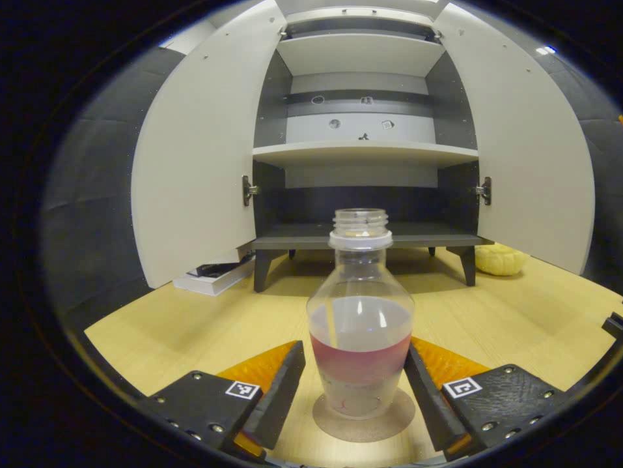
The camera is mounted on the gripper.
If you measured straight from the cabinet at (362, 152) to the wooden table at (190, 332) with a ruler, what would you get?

That's roughly 0.512 meters.

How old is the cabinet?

Can't tell from the photo

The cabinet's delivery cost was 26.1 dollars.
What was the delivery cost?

26.1 dollars

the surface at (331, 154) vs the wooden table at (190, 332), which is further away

It would be the surface at (331, 154).

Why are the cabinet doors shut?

The cabinet doors are actually wide open.

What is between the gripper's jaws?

A clear plastic bottle

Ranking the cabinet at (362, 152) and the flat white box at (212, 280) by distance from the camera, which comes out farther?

The flat white box is further.

